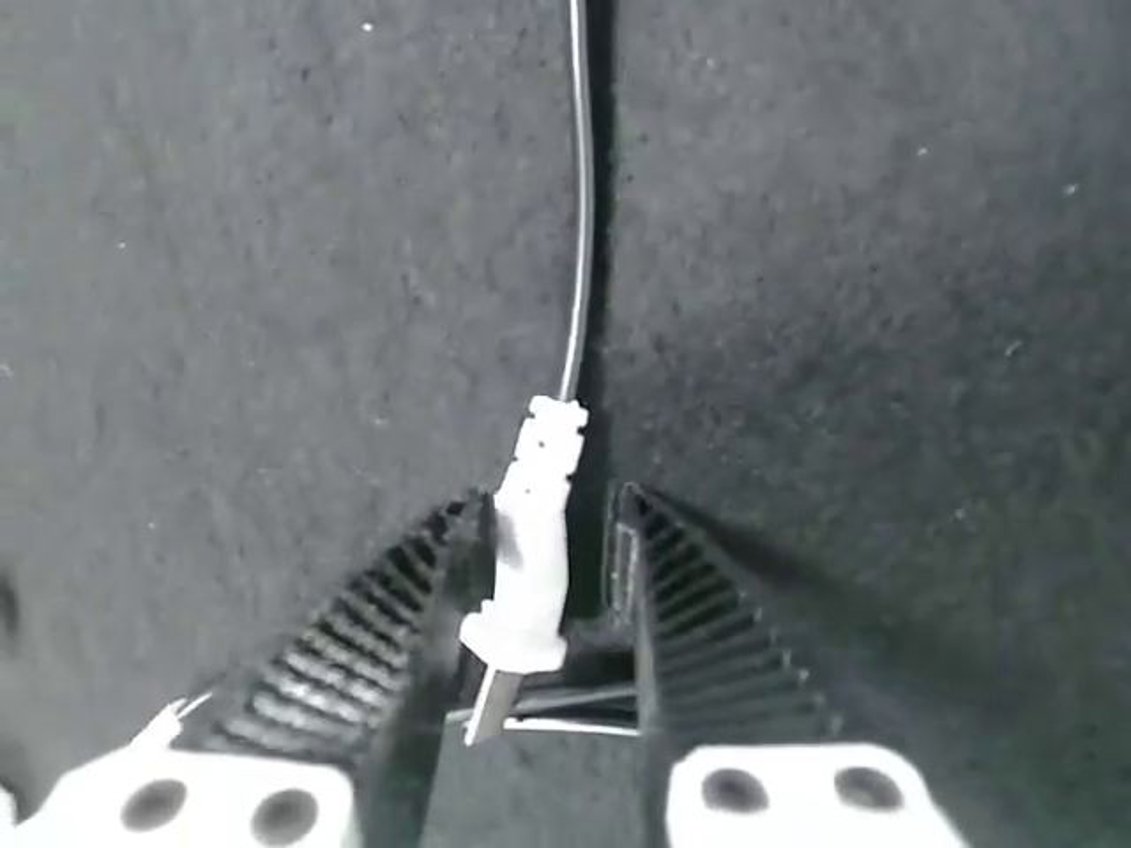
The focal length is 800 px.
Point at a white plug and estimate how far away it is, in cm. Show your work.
Pixel: (527, 566)
Opposite edges: (506, 715), (535, 395)
Span in pixels = √((535 − 506)² + (715 − 395)²) = 321 px
Physical span ≈ 5.3 cm
Distance = focal length × physical span ÷ span in pixels = 800 × 5.3 ÷ 321 = 13.2 cm
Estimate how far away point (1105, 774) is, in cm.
10.3
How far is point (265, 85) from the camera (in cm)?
13.5
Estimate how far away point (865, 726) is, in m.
0.084
